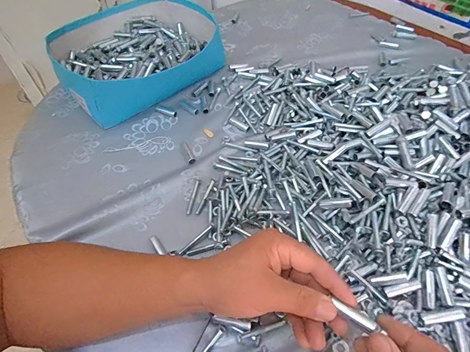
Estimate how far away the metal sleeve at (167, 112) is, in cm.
53.4
